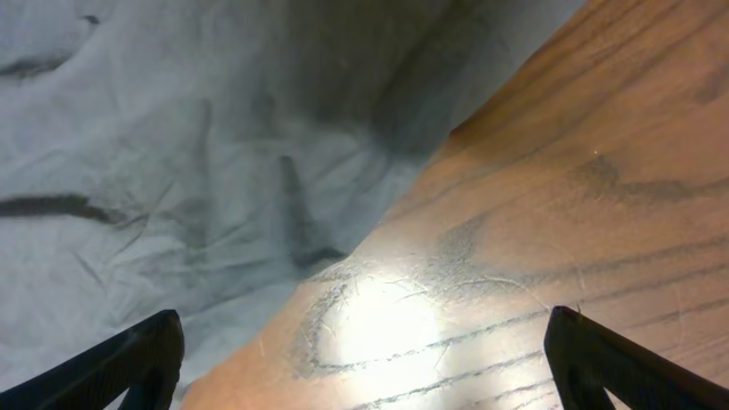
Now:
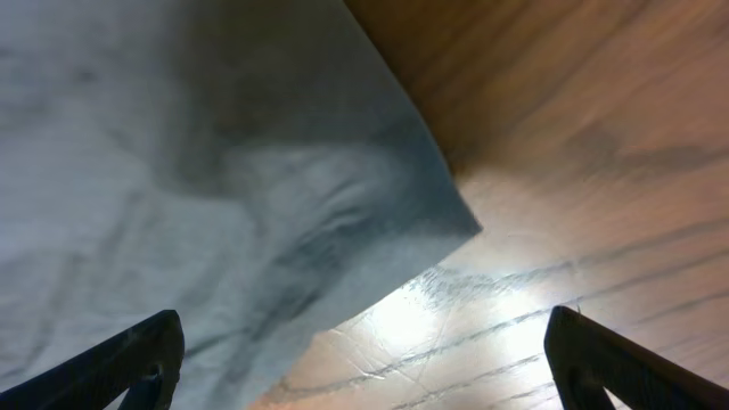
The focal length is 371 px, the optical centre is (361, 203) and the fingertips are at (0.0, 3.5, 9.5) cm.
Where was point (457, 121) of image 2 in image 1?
[493, 143]
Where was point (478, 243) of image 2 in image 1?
[502, 245]
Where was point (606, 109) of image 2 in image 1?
[610, 146]
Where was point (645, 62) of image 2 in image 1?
[641, 114]
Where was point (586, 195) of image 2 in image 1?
[591, 213]
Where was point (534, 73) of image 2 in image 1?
[555, 114]
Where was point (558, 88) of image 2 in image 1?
[574, 126]
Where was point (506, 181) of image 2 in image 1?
[527, 195]
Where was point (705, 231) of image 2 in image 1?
[686, 253]
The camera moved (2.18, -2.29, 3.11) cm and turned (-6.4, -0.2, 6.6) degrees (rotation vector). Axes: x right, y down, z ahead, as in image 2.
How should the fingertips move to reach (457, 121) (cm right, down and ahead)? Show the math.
In image 1: (493, 143)
Lens distortion: small
With the camera's turn undone = (493, 143) rotated by (6.4, 0.2, -6.6) degrees = (488, 84)
Disparity in y = 84 - 121 = -37 px
Pixels from centre = 84 - 203 = -119 px
Depth = (focal length × move down - pixels from centre × move ahead) / disparity = (371 × (-2.29) - (-119) × 3.11) / (-37) = (-849.59 - (-370.09)) / (-37) = -479.5 / (-37) = 13.0 cm
Right of the camera = (x - centre x) × depth / focal length = (457 - 361) × 13.0 / 371 = 3.4 cm
Down from the camera = (y - centre y) × depth / focal length = (121 - 203) × 13.0 / 371 = -2.9 cm
Offset = (right, down, depth) - fingertips = (3.4, -2.9, 13.0) - (0.0, 3.5, 9.5) = (3.4, -6.4, 3.5) cm
Would closing now pinch that exact spot? no
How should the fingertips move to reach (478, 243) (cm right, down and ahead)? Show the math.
In image 1: (502, 245)
Lens distortion: small
With the camera's turn undone = (502, 245) rotated by (6.4, 0.2, -6.6) degrees = (504, 187)
Disparity in y = 187 - 243 = -56 px
Pixels from centre = 187 - 203 = -16 px
Depth = (focal length × move down - pixels from centre × move ahead) / disparity = (371 × (-2.29) - (-16) × 3.11) / (-56) = (-849.59 - (-49.76)) / (-56) = -799.83 / (-56) = 14.3 cm
Right of the camera = (x - centre x) × depth / focal length = (478 - 361) × 14.3 / 371 = 4.5 cm
Down from the camera = (y - centre y) × depth / focal length = (243 - 203) × 14.3 / 371 = 1.5 cm
Offset = (right, down, depth) - fingertips = (4.5, 1.5, 14.3) - (0.0, 3.5, 9.5) = (4.5, -2.0, 4.8) cm
Would closing now pinch that exact spot? no
